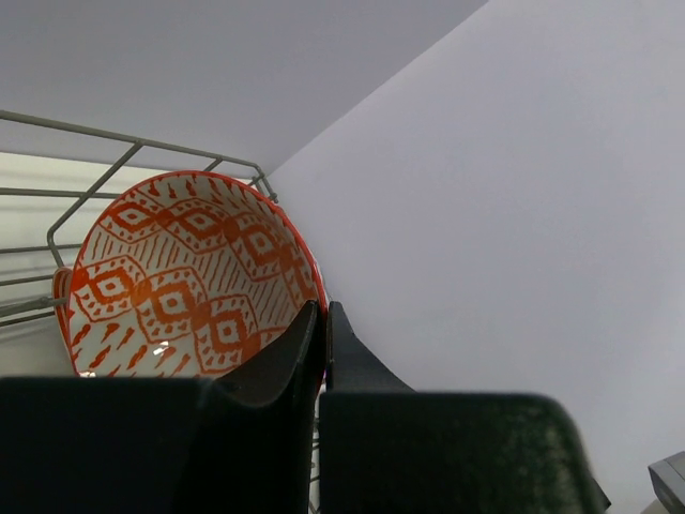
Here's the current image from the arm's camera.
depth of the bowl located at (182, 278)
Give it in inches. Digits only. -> 8
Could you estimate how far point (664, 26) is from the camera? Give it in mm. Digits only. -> 564
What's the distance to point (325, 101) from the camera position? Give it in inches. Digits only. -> 26
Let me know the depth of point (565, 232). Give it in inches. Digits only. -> 25
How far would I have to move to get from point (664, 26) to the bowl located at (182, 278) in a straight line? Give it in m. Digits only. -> 0.71
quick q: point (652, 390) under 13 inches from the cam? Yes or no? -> no
